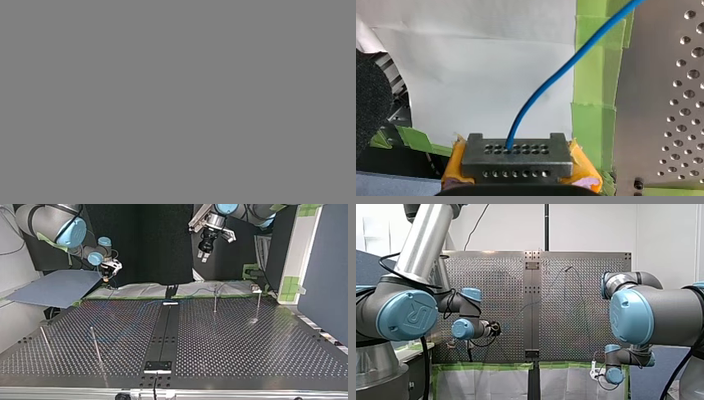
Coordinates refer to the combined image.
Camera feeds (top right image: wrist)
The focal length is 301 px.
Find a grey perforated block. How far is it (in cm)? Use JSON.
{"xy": [517, 155], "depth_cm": 11.0}
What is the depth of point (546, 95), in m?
0.318
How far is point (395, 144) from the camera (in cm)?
54.2
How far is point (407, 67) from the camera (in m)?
0.416
